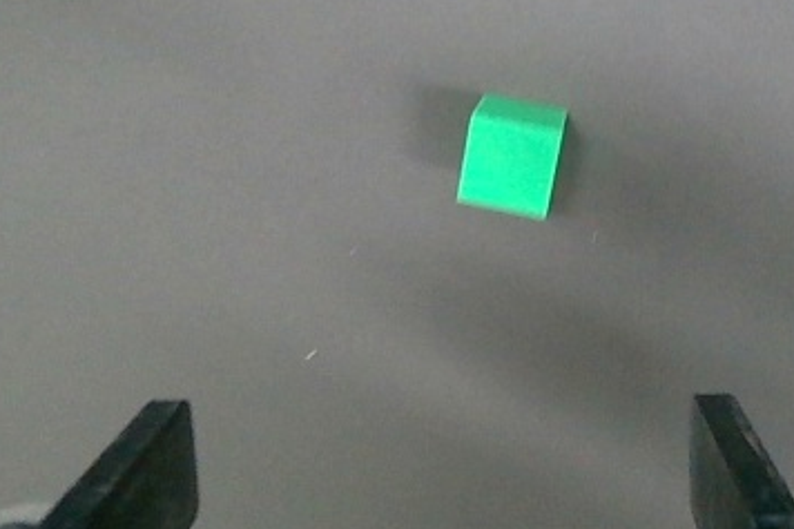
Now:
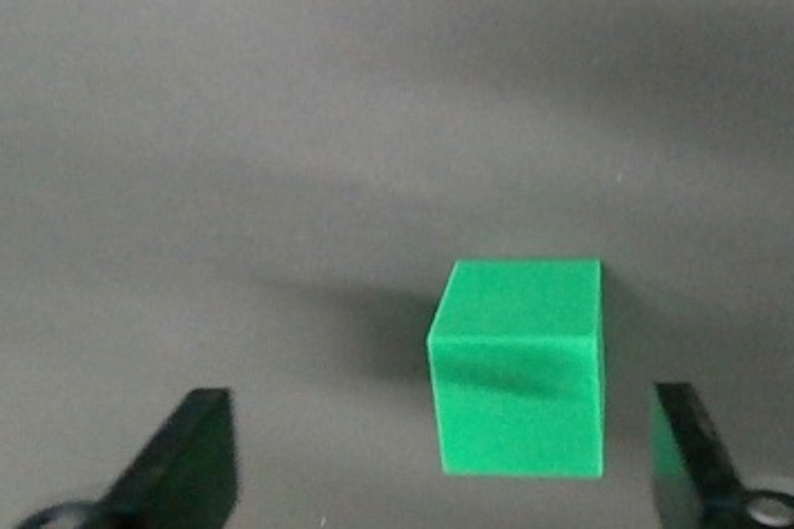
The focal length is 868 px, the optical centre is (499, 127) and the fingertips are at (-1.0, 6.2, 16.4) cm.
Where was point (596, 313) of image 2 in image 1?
[561, 130]
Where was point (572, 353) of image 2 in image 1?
[544, 141]
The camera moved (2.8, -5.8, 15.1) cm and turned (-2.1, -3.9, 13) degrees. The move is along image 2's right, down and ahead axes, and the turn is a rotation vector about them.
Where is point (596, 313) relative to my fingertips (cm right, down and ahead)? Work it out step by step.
In image 1: (561, 130)
Lens distortion: small
Corrected for the turn = (561, 130) rotated by (2.1, 3.9, -13) degrees = (616, 77)
Shift in y = 77 - 313 = -236 px
Pixels from centre = 77 - 127 = -50 px
Depth = (focal length · move down - pixels from centre · move ahead) / shift = (868 · (-5.8) - (-50) · 15.1) / (-236) = (-5034.4 - (-755)) / (-236) = -4279.4 / (-236) = 18.1 cm
Right of the camera = (x - centre x) · depth / focal length = (596 - 499) · 18.1 / 868 = 2.0 cm
Down from the camera = (y - centre y) · depth / focal length = (313 - 127) · 18.1 / 868 = 3.9 cm
Offset = (right, down, depth) - fingertips = (2.0, 3.9, 18.1) - (-1.0, 6.2, 16.4) = (3.0, -2.3, 1.7) cm
Between the fingers? no
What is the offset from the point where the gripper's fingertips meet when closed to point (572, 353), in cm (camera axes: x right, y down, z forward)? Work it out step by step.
In image 1: (544, 141)
Lens distortion: small
Corrected for the turn = (544, 141) rotated by (2.1, 3.9, -13) degrees = (601, 92)
Shift in y = 92 - 353 = -261 px
Pixels from centre = 92 - 127 = -35 px
Depth = (focal length · move down - pixels from centre · move ahead) / shift = (868 · (-5.8) - (-35) · 15.1) / (-261) = (-5034.4 - (-528.5)) / (-261) = -4505.9 / (-261) = 17.3 cm
Right of the camera = (x - centre x) · depth / focal length = (572 - 499) · 17.3 / 868 = 1.5 cm
Down from the camera = (y - centre y) · depth / focal length = (353 - 127) · 17.3 / 868 = 4.5 cm
Offset = (right, down, depth) - fingertips = (1.5, 4.5, 17.3) - (-1.0, 6.2, 16.4) = (2.5, -1.7, 0.9) cm
Between the fingers? maybe
